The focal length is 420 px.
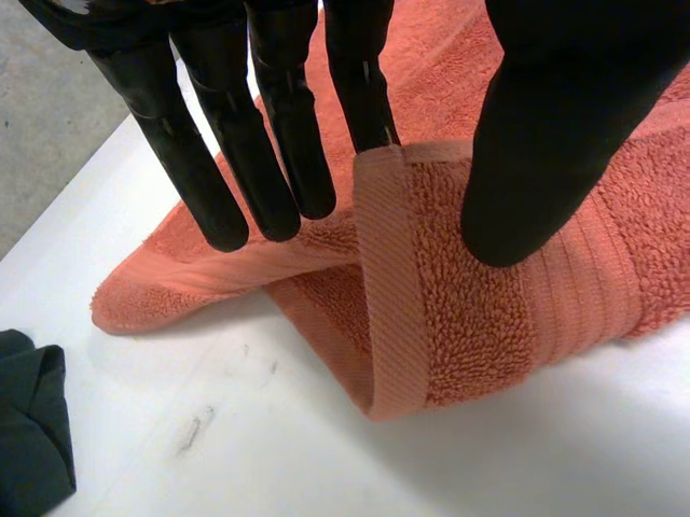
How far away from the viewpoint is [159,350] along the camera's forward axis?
25.7cm

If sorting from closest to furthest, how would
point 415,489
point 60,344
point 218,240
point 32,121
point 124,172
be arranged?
point 218,240 → point 415,489 → point 60,344 → point 124,172 → point 32,121

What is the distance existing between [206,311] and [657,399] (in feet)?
0.72

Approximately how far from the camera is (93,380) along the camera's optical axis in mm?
278

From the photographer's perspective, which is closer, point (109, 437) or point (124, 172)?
point (109, 437)

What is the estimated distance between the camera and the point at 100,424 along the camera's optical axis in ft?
0.81

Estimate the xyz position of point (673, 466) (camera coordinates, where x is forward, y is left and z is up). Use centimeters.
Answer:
(13.0, -10.1, -6.3)

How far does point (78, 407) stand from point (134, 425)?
67 millimetres

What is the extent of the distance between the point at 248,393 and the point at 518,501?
0.407 ft

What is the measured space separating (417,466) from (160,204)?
12.57 inches

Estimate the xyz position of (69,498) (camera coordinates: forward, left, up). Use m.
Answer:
(0.228, 0.150, -0.128)

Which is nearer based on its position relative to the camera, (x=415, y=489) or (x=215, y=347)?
(x=415, y=489)

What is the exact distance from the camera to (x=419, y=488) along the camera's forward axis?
0.504 ft

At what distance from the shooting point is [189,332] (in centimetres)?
25.2

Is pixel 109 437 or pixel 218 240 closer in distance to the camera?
pixel 218 240

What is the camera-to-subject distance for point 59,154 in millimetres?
613

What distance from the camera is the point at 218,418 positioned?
0.673ft

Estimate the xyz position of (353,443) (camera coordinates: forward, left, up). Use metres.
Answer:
(0.170, -0.003, -0.073)

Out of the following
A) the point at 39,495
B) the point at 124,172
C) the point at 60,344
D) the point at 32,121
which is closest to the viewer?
the point at 39,495

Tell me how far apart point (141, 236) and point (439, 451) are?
1.001ft

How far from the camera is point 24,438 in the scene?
0.792ft

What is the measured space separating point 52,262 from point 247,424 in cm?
38.4

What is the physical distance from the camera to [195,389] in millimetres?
223
